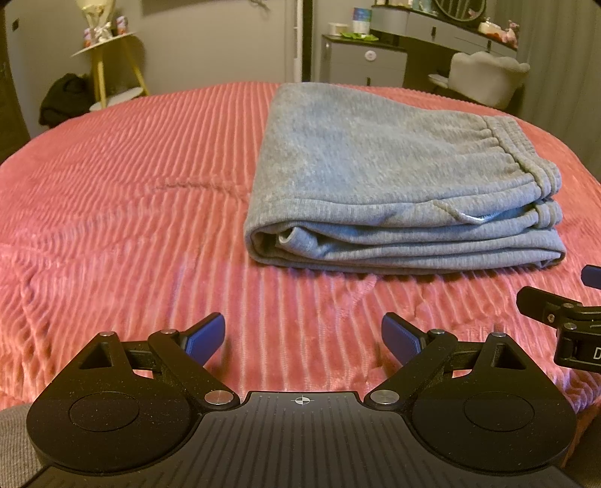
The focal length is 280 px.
range to point column 512, row 185: 8.1 inches
distance point column 345, row 50 to point column 135, row 141: 47.4 inches
farther item, point column 244, row 214 vs point column 135, row 141: point column 135, row 141
